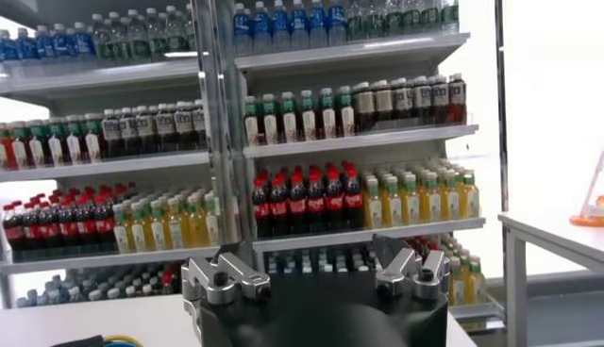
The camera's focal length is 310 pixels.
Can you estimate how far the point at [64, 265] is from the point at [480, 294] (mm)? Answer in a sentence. The distance from the point at [480, 294] to the point at [64, 265] is 1581 mm.
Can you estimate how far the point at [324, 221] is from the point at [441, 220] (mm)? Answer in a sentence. The distance from the point at [441, 220] to the point at [324, 221] is 439 mm.
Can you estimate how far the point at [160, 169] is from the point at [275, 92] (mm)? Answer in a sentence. The distance from the point at [275, 92] to the point at [160, 169] is 646 mm.
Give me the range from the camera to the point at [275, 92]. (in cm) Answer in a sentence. The point at [275, 92] appears at a camera distance of 145.6 cm.
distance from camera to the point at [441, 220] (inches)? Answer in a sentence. The point at [441, 220] is at a depth of 46.1 in.
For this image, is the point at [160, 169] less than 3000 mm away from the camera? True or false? True
